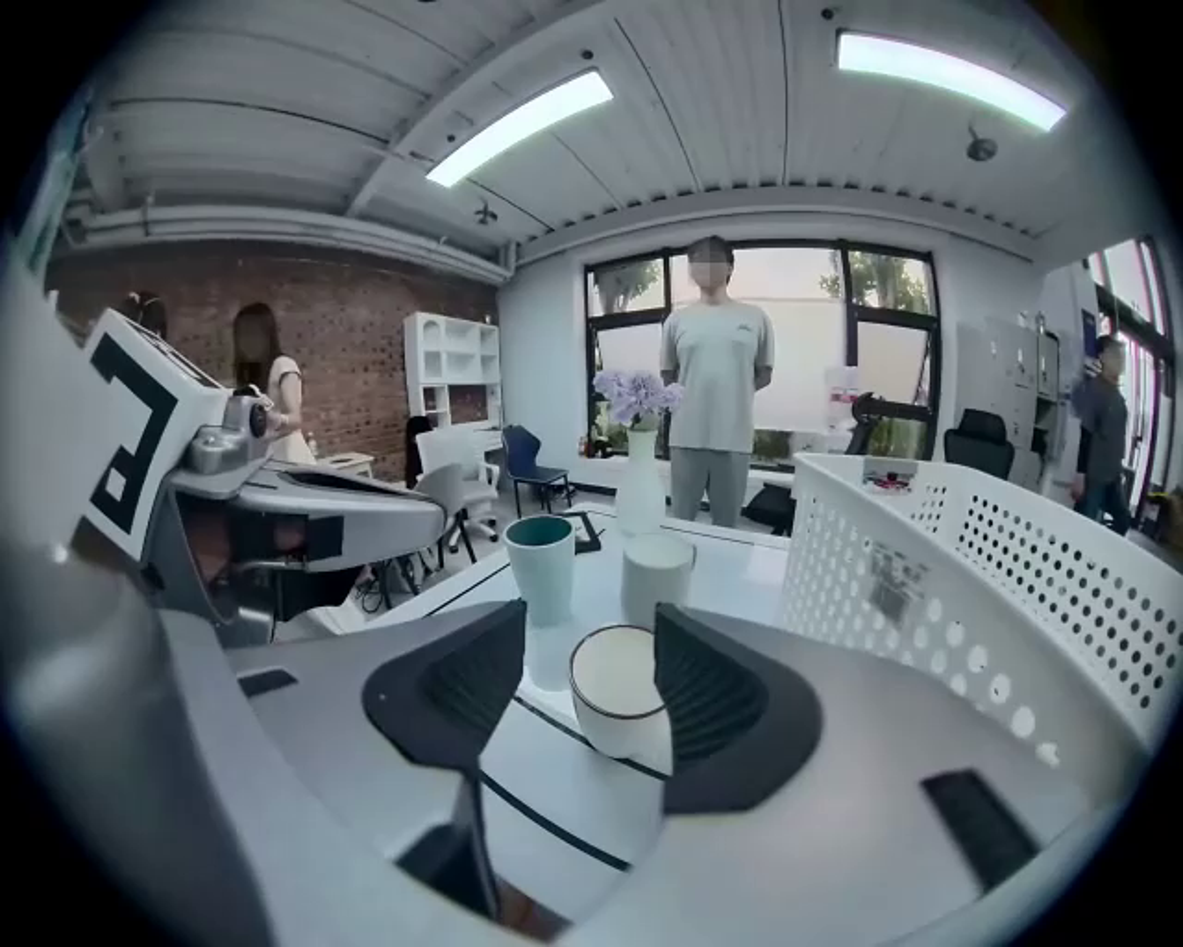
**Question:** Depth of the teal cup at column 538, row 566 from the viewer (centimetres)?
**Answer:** About 28.1 centimetres

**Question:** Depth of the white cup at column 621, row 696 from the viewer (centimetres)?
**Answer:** About 14.0 centimetres

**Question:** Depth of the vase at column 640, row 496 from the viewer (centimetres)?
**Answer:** About 52.0 centimetres

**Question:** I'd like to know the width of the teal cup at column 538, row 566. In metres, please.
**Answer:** About 0.065 metres

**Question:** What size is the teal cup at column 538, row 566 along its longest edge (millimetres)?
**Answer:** About 136 millimetres

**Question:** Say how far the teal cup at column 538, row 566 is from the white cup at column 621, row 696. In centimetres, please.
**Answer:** About 16.3 centimetres

